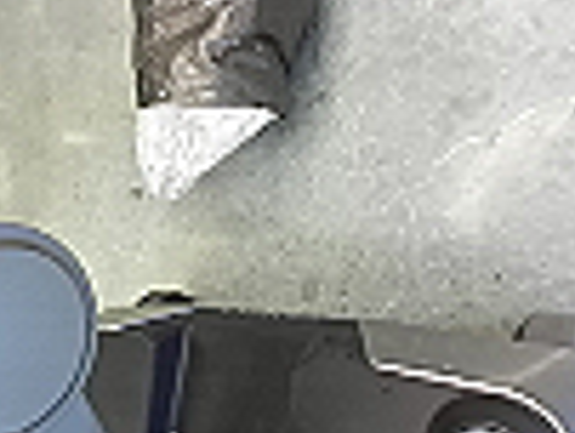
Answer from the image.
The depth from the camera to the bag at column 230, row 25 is sixty-two centimetres.
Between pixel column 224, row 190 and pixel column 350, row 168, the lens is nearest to pixel column 350, row 168.
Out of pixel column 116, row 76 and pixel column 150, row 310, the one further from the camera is pixel column 116, row 76.
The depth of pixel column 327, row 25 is seventy-six centimetres.
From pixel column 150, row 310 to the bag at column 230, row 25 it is thirty-eight centimetres.
